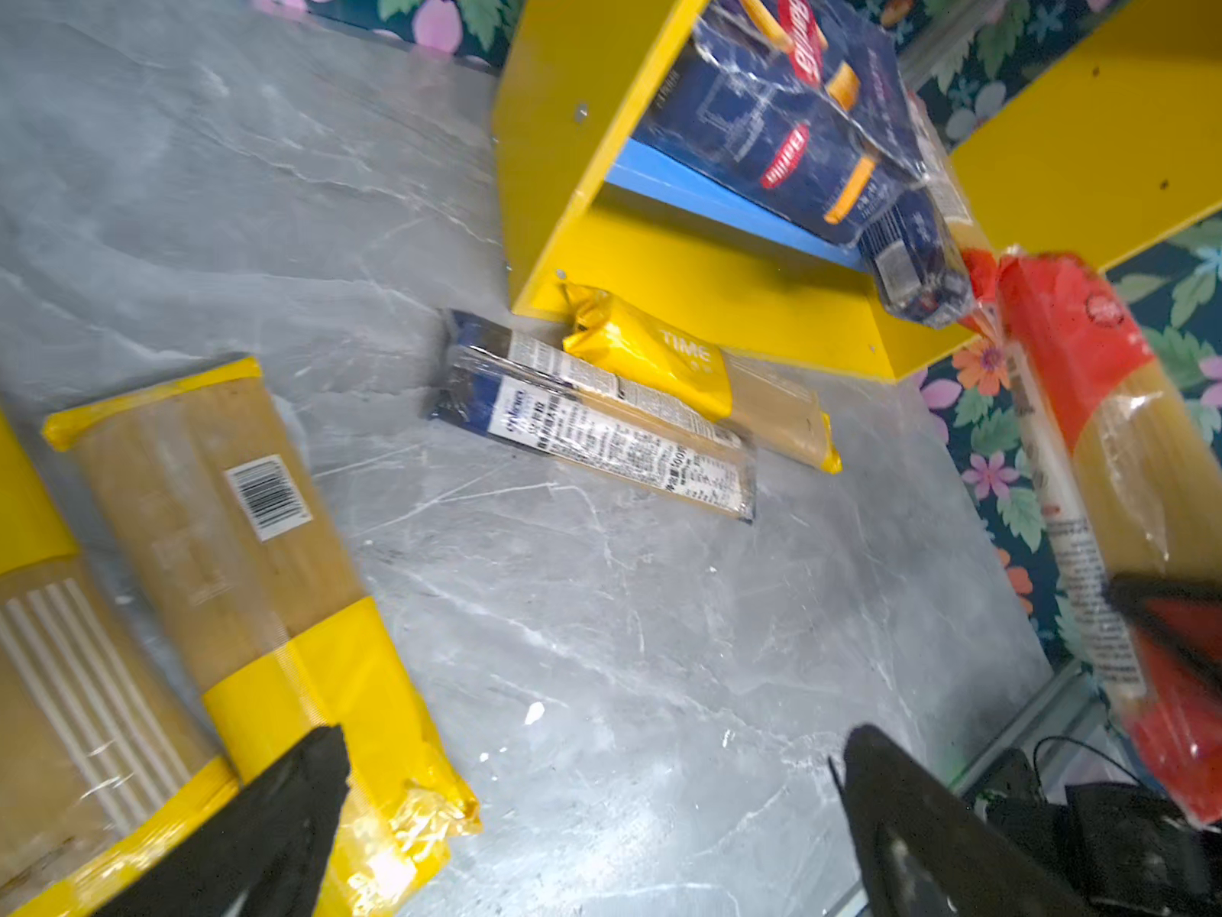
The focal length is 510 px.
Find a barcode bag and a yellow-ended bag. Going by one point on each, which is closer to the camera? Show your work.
Barcode bag: at (182, 450), depth: about 24.9 cm
Yellow-ended bag: at (621, 338), depth: about 38.3 cm
Comparison: 24.9 < 38.3
Answer: barcode bag
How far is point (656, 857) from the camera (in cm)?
31.5
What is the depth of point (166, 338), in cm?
28.5
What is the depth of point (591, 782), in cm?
31.2
